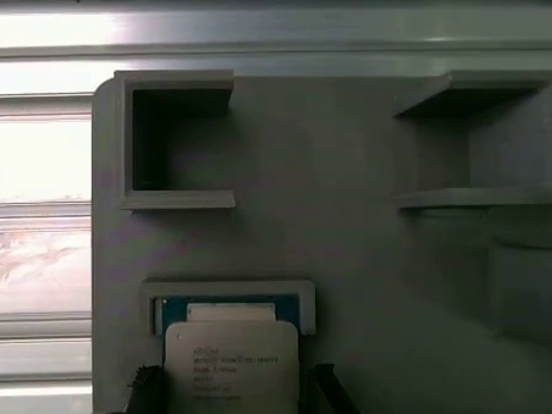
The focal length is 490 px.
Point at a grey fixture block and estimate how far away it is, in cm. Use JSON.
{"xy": [489, 128], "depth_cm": 16.0}
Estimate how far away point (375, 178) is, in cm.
17.3
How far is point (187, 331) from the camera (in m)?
0.15
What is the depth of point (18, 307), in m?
0.17
